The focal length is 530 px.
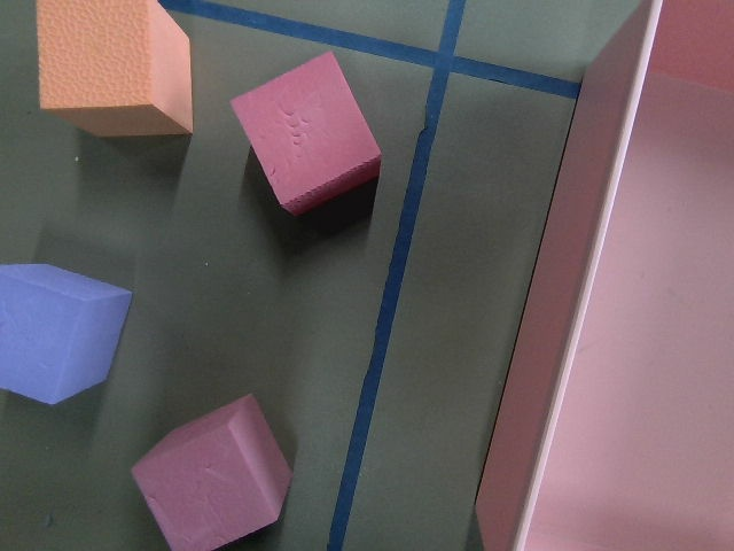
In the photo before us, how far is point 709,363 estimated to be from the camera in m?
0.339

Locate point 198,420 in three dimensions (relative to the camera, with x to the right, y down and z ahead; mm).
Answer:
(-106, 92, 331)

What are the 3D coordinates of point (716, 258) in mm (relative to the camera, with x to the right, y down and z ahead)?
(221, -10, 337)

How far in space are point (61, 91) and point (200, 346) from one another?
0.164 metres

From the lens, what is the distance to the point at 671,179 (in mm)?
335

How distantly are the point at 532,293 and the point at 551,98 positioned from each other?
0.406 ft

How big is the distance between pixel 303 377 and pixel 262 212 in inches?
4.26

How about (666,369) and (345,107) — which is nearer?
(345,107)

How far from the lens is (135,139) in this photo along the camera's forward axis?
0.336 meters

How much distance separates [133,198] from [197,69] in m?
0.091

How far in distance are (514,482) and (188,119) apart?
0.280m

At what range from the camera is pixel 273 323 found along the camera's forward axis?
339 mm

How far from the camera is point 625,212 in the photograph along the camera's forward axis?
13.24 inches

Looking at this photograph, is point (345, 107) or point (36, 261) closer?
point (345, 107)

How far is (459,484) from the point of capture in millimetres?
343

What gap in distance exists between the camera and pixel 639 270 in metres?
0.337

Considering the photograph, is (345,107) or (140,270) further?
(140,270)

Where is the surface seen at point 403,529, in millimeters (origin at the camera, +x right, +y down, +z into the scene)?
(22, 166, 344)

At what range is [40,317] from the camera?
281mm

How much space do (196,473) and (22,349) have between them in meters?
0.114

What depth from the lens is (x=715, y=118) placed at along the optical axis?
334 mm
